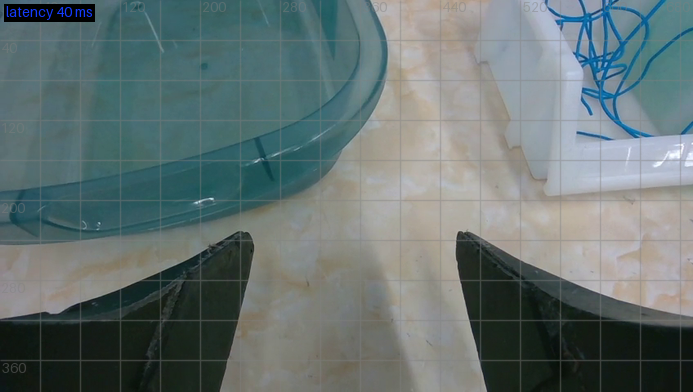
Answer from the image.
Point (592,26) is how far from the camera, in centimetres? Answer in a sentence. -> The depth is 28 cm.
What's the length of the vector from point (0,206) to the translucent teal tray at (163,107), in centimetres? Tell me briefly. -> About 16 cm, straight-line.
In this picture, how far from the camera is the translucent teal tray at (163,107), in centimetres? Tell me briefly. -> Looks like 28 cm.
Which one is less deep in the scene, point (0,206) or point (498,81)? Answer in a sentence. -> Point (0,206) is the nearer one.
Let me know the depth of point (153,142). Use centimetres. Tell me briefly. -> About 27 cm from the camera.
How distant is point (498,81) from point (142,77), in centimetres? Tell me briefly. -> Roughly 30 cm.
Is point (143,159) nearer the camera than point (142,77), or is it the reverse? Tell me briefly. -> Looks like point (143,159).
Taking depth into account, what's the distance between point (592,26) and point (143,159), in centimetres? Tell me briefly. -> Approximately 37 cm.
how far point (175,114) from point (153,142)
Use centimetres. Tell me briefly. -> Close to 3 cm.
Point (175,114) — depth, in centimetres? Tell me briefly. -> Estimated at 28 cm.
